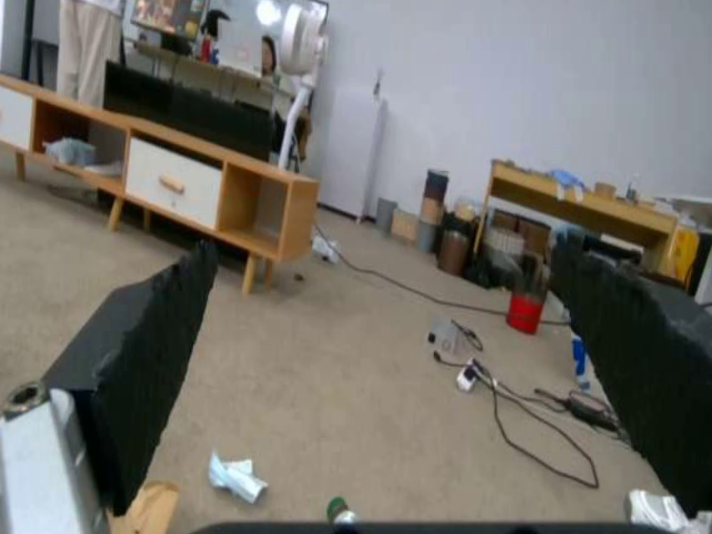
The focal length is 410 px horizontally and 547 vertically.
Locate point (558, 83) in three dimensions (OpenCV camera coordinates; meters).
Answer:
(2.080, -1.413, 4.158)

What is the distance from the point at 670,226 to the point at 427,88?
8.019ft

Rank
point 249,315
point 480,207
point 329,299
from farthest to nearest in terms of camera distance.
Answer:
point 480,207, point 329,299, point 249,315

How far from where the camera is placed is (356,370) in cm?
135.6

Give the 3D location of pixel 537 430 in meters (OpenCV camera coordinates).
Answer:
(0.603, 0.408, 1.367)

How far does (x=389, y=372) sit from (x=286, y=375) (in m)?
0.389

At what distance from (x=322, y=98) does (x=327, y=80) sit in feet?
0.536

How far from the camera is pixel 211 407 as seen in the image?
0.957 meters

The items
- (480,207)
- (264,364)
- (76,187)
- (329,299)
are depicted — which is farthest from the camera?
(480,207)

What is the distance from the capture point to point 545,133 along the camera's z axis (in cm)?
423.2

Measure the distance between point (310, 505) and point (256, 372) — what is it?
0.420 metres

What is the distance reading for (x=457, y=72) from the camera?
14.270 ft

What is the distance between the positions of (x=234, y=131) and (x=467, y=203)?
2.505 metres

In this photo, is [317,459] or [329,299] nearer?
[317,459]

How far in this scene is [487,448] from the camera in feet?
3.847

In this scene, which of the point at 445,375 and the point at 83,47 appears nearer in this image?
the point at 445,375

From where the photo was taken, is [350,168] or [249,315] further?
[350,168]

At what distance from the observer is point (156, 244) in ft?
5.953

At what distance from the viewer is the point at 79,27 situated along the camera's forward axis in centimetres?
235.4

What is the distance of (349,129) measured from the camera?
4.335 meters

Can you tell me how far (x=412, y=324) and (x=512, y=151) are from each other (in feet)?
9.695

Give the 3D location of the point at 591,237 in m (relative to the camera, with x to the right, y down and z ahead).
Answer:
(2.045, -0.195, 3.544)

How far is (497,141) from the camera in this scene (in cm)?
433.8
